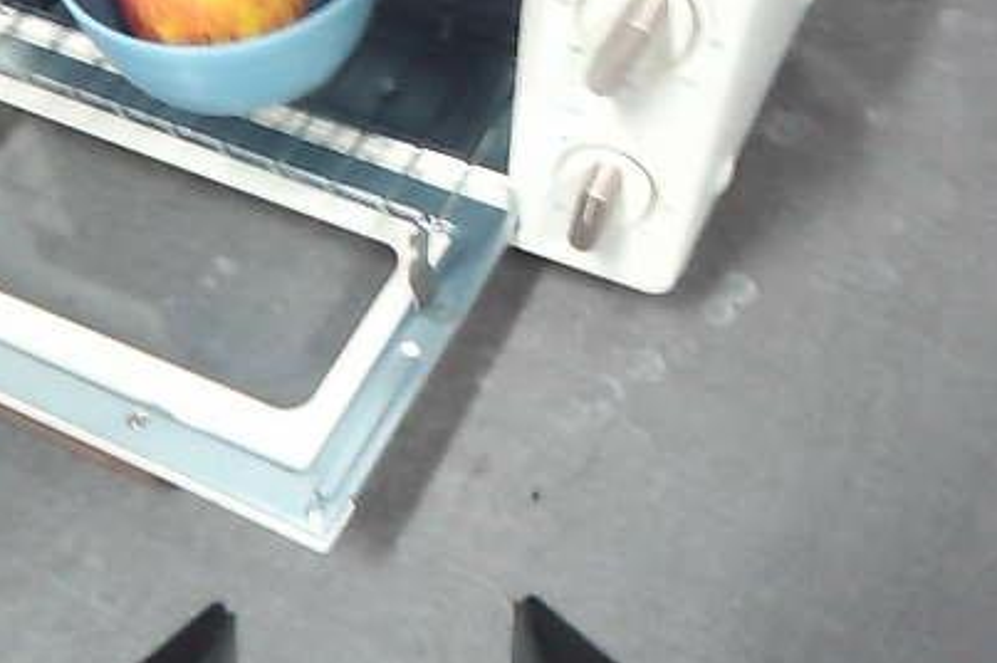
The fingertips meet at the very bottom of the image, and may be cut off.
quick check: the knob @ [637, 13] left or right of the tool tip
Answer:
Right.
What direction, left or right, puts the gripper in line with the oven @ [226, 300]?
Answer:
Left.
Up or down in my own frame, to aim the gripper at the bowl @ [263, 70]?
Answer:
Up.
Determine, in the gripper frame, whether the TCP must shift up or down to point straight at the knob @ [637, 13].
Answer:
Up.
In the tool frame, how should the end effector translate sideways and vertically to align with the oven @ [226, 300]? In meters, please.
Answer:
Left 0.062 meters, down 0.075 meters.
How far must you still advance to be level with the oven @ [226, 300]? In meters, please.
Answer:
0.359 meters.
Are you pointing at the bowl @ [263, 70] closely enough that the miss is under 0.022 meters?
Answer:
No.
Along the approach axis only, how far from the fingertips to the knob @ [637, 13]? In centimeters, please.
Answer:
23.5 centimeters.
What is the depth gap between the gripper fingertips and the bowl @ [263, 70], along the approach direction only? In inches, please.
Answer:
12.1 inches.
